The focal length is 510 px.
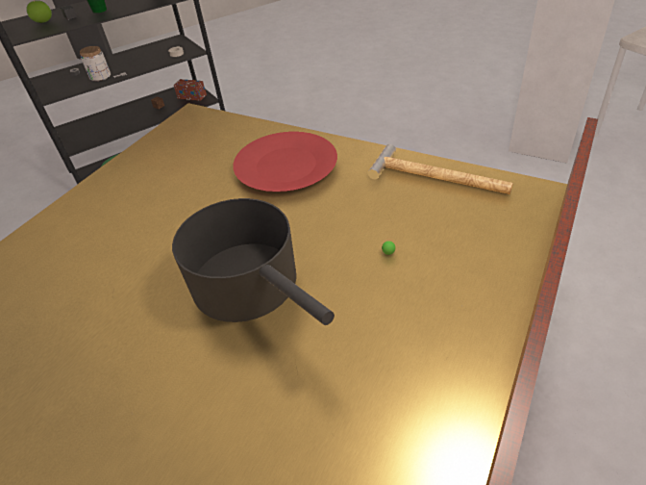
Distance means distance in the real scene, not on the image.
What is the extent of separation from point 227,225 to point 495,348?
1.748 ft

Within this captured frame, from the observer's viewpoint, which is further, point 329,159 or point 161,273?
point 329,159

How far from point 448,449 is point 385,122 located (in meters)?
2.13

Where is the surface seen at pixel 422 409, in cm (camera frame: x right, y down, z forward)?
(14.5, 24.3, 73.6)

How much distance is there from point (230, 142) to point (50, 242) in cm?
47.1

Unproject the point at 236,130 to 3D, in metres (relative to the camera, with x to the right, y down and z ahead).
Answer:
(-0.228, -0.295, 1.354)

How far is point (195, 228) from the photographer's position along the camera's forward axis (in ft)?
3.09

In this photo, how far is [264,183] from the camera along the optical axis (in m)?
1.16

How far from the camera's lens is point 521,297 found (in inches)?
34.15

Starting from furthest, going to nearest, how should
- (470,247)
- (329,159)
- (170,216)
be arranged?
(329,159), (170,216), (470,247)

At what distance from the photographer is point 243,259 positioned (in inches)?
39.04

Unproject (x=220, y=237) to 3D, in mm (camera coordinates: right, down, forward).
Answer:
(-196, -10, 992)

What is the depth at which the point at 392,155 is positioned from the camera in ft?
3.91

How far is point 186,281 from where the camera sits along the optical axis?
862mm

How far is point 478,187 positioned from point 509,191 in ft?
0.22

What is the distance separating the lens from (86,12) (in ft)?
6.72

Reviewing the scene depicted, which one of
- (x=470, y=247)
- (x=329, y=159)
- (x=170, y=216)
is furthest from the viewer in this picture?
(x=329, y=159)

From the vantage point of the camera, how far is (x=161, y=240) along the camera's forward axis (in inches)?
41.71

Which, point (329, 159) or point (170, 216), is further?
point (329, 159)

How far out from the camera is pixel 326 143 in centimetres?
124.2

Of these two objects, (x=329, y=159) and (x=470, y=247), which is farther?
(x=329, y=159)

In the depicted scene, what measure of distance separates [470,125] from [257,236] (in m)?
1.85

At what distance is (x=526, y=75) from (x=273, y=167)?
1395 millimetres
